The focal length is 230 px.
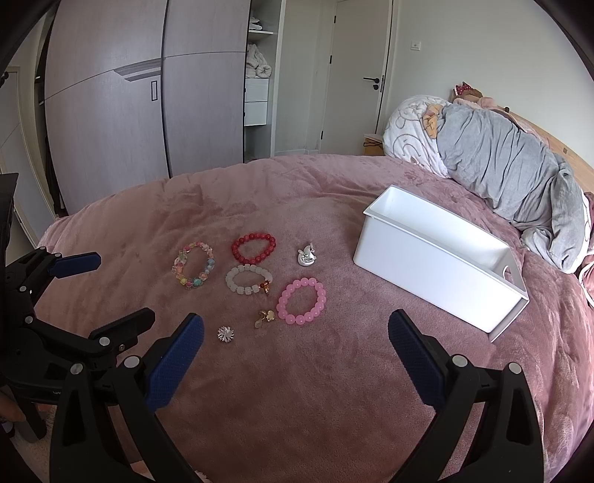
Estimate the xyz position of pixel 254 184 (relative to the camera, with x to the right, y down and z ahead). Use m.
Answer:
(-0.096, -0.142, 0.501)

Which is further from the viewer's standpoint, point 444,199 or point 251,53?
point 251,53

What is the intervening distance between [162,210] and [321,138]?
8.178 ft

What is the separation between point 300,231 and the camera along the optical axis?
1.321 ft

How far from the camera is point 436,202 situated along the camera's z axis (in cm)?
60.4

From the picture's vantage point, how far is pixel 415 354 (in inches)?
3.01

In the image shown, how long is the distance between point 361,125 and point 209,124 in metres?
1.38

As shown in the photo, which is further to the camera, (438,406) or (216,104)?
(216,104)

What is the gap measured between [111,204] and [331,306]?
1.672 ft

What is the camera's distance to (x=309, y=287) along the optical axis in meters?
0.32

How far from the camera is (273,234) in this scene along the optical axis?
39.0 centimetres

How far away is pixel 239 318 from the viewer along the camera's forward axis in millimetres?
266

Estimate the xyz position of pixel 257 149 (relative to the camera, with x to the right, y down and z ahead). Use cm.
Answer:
(-35.4, -88.7, 191.9)

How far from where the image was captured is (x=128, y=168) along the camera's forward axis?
3.923 ft

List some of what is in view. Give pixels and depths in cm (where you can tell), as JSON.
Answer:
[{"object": "white bracelet", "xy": [249, 279]}, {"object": "pink bracelet", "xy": [302, 301]}, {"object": "red bead bracelet", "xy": [253, 247]}, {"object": "open white box", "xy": [438, 260], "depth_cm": 26.7}, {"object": "multicolour bracelet", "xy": [193, 265]}]

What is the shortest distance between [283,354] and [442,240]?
373 mm

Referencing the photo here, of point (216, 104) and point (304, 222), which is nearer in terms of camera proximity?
point (304, 222)

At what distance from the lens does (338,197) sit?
517mm
